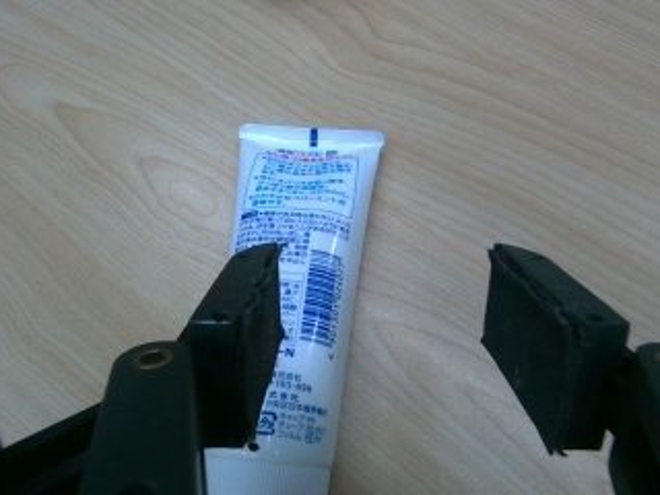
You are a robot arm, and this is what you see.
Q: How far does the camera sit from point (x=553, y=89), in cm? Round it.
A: The camera is 20 cm from point (x=553, y=89).
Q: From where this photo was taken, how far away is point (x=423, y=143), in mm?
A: 196 mm from the camera.
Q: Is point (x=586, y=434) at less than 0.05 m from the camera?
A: no
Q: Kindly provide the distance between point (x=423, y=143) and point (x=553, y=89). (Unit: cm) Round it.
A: Around 7 cm, point to point.
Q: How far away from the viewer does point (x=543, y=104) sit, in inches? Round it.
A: It's 8 in away.
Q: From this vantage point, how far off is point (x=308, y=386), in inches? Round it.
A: Close to 5 in.
